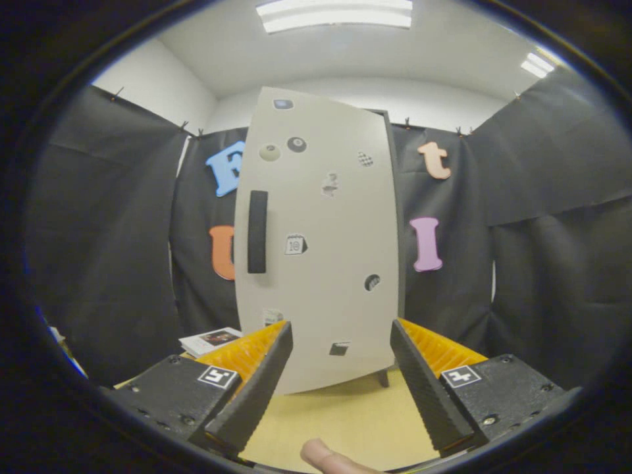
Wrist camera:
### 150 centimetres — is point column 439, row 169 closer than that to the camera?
yes

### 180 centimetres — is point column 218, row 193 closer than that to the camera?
yes

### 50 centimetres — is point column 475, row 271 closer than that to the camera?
no

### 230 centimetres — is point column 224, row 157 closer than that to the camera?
yes

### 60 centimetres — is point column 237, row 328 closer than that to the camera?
no

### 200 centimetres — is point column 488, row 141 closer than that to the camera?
yes

